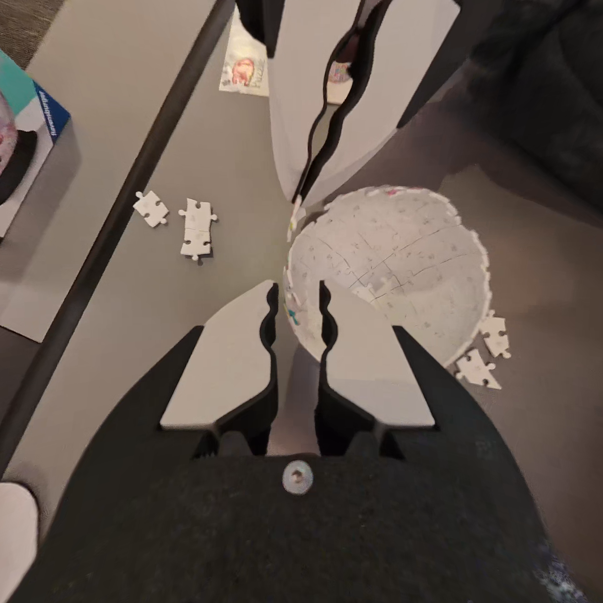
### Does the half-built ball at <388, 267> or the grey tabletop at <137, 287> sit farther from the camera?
The grey tabletop, it's more distant.

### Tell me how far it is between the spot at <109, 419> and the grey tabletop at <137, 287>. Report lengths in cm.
They're about 22.3 cm apart.

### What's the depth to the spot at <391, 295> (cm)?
21.6 cm.

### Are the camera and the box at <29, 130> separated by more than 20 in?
Nope.

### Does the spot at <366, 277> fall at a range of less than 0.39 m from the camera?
Yep.

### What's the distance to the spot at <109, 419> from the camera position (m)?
It's about 0.063 m away.

